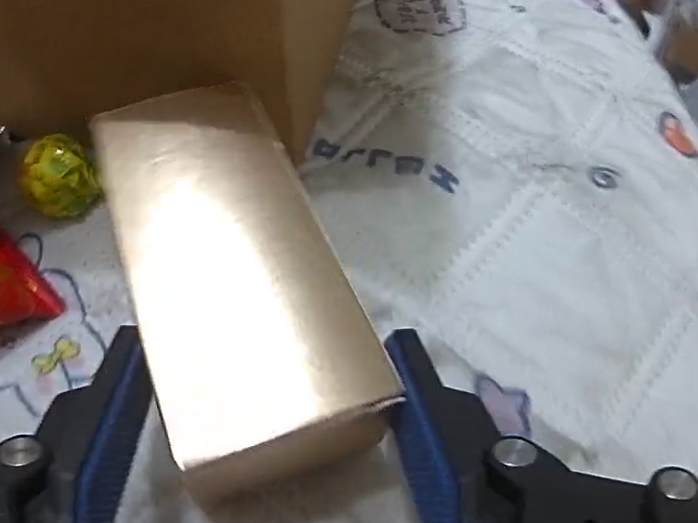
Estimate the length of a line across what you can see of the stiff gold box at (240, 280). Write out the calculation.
Physical size ≈ 4.3 cm
Edges: (135, 315), (332, 250)
Size in the image = √((332 − 135)² + (315 − 250)²) = 207 px
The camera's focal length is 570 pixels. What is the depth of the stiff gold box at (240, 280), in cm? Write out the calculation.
Distance = focal length × physical size / size in the image = 570 × 4.3 / 207 = 11.8 cm
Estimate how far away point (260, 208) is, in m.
0.129
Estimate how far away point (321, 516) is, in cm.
11.4
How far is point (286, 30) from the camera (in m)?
0.147
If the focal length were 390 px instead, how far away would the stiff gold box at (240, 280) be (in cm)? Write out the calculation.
Distance = focal length × physical size / size in the image = 390 × 4.3 / 207 = 8.1 cm
